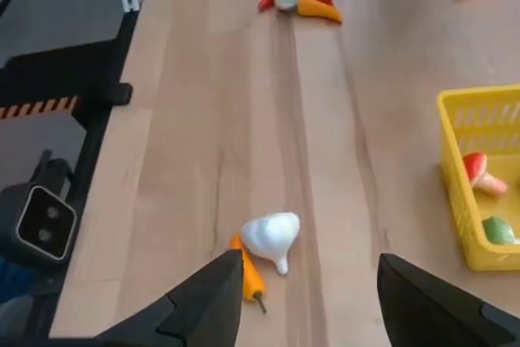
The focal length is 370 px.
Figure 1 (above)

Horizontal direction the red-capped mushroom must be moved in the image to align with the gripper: left.
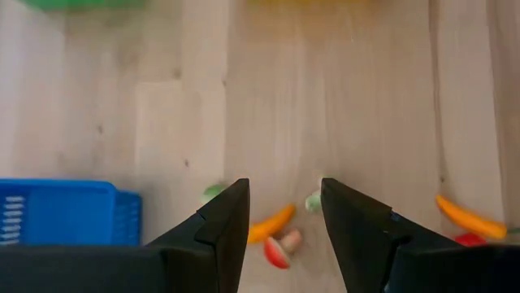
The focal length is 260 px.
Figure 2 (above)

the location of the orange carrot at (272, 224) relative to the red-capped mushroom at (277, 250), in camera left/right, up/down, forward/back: 0.4 centimetres left, 1.8 centimetres up and 1.0 centimetres forward
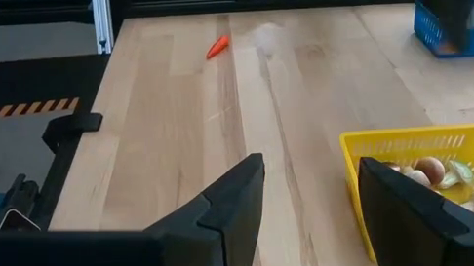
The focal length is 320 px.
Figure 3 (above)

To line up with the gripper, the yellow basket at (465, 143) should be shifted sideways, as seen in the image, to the left.
